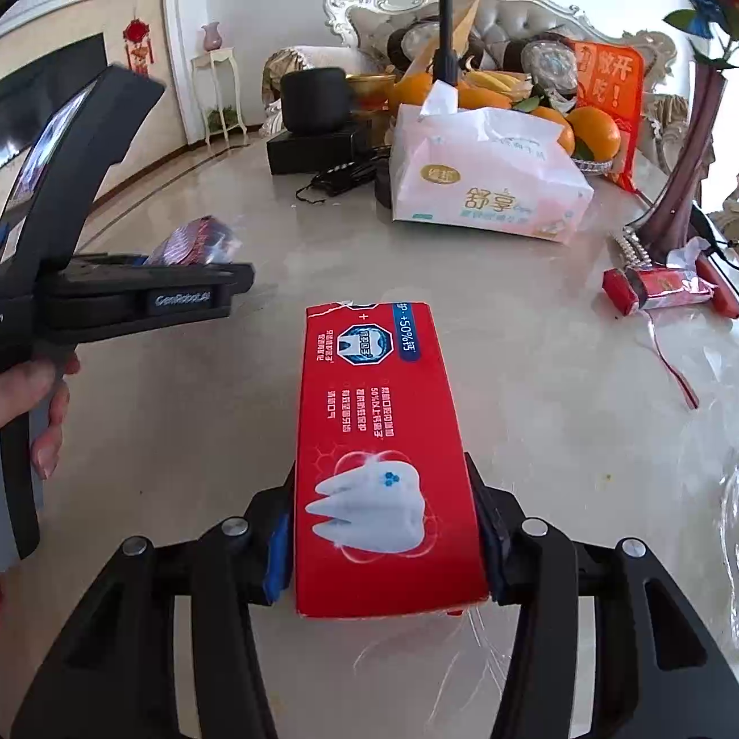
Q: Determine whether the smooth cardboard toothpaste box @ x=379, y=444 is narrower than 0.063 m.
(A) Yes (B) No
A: (A)
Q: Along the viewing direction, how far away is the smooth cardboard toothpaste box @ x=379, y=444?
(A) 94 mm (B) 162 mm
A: (A)
